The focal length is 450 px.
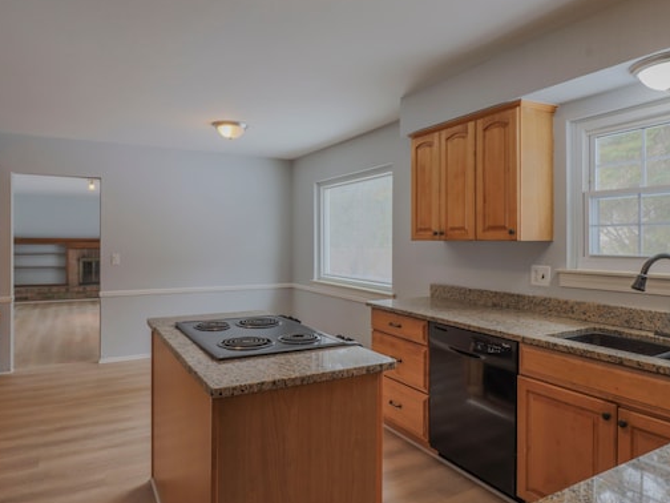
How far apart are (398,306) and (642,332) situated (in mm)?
1304

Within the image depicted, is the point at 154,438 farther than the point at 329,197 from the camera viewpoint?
No

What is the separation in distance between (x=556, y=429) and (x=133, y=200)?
443 centimetres

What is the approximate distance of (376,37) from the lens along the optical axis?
235 cm

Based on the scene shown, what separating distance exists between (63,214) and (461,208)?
9752 millimetres

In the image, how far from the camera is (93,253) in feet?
32.6

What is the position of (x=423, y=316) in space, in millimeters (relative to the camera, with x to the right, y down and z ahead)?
(524, 384, 2752)

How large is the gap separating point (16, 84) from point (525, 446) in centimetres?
374

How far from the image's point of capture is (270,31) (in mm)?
2258

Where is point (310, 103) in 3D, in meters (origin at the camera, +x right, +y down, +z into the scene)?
(-0.19, -1.13, 3.43)

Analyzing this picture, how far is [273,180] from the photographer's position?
18.6 ft

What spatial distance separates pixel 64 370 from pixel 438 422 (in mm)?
3755

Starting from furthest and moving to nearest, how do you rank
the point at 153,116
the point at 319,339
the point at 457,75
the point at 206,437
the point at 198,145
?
1. the point at 198,145
2. the point at 153,116
3. the point at 457,75
4. the point at 319,339
5. the point at 206,437

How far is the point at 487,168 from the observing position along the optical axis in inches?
108

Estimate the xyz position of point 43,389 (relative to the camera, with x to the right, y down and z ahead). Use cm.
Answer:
(-260, 122, 390)

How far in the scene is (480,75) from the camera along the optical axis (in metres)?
2.70

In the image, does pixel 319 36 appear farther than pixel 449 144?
No

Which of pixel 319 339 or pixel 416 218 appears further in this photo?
pixel 416 218

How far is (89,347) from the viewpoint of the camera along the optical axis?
5.38 meters

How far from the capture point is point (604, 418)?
1.90 m

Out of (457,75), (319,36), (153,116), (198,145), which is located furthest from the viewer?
(198,145)

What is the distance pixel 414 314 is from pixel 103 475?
2.04m

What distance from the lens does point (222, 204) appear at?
5.34 metres
